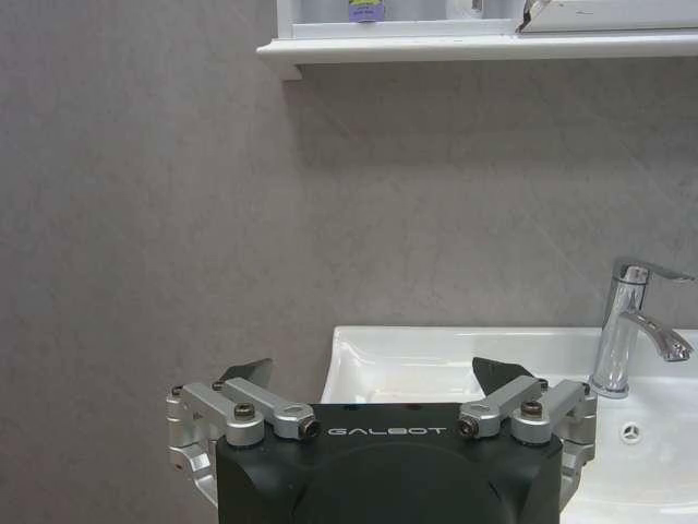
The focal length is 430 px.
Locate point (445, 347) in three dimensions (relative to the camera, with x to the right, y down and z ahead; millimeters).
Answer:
(141, 118, 635)

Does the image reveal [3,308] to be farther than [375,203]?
Yes

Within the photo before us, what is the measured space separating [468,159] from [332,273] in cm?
25.8

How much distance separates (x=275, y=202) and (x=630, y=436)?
22.66 inches

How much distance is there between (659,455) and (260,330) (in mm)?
576

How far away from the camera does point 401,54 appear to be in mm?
480

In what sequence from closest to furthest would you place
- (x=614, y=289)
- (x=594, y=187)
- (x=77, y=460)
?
(x=614, y=289) < (x=594, y=187) < (x=77, y=460)

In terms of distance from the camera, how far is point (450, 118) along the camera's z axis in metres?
0.596

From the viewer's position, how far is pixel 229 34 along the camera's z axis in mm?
590

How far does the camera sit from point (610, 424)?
1.804 feet

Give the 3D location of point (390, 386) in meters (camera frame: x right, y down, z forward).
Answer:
(0.057, 0.169, 0.607)

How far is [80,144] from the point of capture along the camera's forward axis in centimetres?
63.4

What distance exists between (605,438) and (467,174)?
396 mm

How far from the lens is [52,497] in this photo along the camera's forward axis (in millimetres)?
783

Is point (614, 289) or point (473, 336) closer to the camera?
point (614, 289)

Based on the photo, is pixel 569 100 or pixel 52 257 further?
pixel 52 257

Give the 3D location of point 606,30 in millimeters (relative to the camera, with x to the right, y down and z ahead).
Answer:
(282, -261, 466)

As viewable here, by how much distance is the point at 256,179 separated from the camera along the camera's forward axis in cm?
63.1

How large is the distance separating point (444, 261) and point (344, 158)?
0.694 feet

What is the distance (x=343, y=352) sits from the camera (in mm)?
627

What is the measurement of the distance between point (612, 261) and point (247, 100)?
582 mm

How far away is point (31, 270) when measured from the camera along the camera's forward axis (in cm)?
68.3

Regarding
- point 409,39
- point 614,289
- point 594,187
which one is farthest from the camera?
point 594,187
